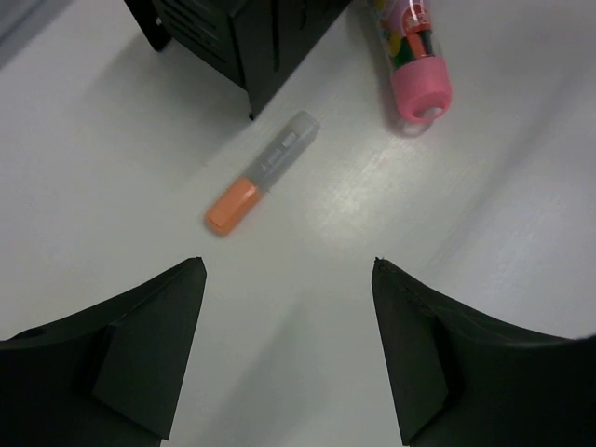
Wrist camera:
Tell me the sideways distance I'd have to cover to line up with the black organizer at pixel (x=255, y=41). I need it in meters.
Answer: Left 0.019 meters
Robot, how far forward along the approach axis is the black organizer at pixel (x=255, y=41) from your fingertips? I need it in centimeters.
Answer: About 13.8 centimeters
